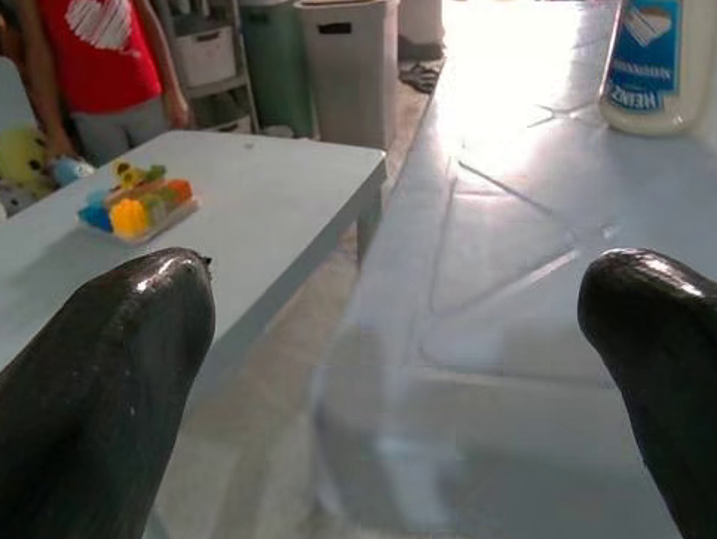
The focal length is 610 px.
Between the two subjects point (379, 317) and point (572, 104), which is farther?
point (572, 104)

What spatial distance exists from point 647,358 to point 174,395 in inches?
2.66

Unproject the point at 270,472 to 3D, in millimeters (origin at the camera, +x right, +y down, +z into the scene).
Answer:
(-146, 340, 1026)

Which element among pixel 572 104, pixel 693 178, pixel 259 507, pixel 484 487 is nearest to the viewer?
pixel 484 487

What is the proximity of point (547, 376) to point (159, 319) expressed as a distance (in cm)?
15.4

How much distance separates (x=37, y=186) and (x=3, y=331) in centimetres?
52.3

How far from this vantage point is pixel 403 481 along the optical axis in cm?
18.3

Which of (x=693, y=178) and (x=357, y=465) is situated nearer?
(x=357, y=465)

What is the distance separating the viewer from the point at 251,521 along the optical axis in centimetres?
95.8

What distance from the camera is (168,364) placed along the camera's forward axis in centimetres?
8.4

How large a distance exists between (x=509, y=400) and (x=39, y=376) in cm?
15.8

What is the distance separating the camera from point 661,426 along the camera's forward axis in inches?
3.19

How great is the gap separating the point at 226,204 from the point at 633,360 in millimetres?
871

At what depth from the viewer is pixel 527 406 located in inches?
7.63

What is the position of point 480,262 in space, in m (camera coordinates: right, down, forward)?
(0.052, -0.003, 0.261)

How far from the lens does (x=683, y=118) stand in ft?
1.136

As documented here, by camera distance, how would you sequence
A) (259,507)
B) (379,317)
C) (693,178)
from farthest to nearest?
(259,507)
(693,178)
(379,317)

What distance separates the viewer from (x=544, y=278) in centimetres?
24.7

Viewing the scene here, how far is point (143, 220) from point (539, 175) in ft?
2.123

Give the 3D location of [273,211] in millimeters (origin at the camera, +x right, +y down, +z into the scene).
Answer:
(-125, -85, 893)

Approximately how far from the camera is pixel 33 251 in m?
0.851

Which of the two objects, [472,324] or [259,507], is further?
[259,507]

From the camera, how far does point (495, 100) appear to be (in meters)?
0.451
